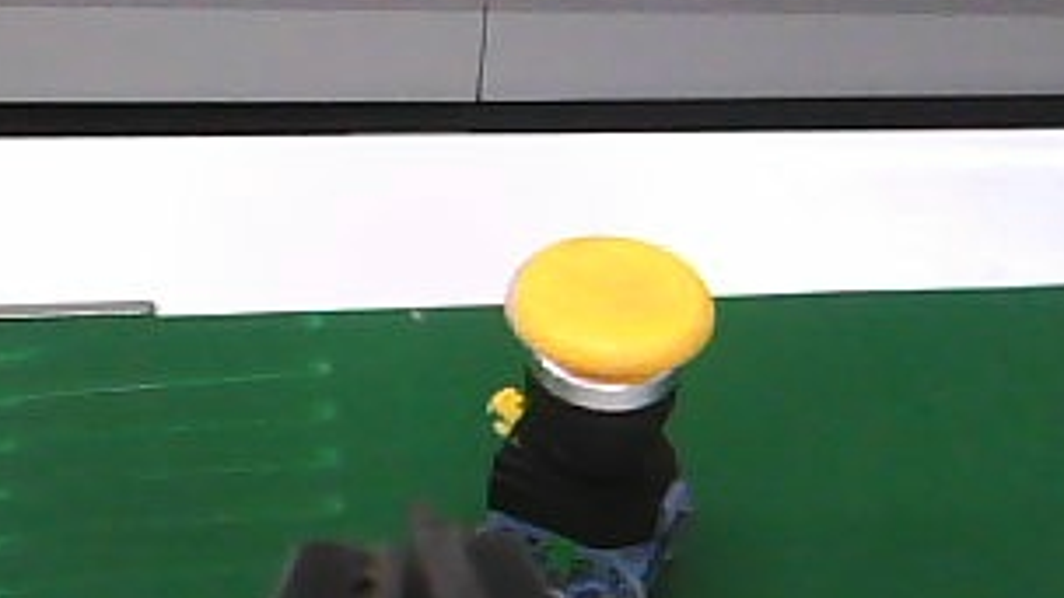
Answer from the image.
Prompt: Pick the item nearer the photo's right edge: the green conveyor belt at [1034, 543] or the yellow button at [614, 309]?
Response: the green conveyor belt

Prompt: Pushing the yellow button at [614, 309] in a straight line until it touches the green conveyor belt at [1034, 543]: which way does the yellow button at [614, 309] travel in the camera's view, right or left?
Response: right

